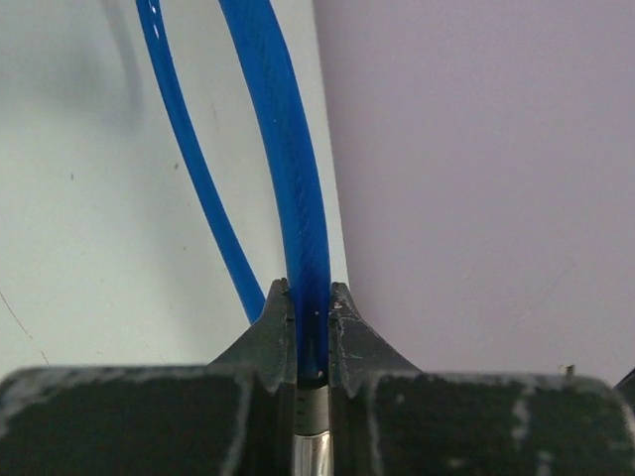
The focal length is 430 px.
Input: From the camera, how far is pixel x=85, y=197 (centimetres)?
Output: roughly 24.2 cm
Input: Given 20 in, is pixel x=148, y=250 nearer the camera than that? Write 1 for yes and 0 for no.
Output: 1
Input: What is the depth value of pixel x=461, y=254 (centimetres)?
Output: roughly 61.7 cm
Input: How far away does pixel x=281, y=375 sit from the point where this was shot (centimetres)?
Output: roughly 7.4 cm
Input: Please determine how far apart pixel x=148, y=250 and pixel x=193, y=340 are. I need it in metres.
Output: roughly 0.083 m
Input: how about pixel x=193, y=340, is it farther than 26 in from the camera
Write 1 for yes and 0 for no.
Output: 0
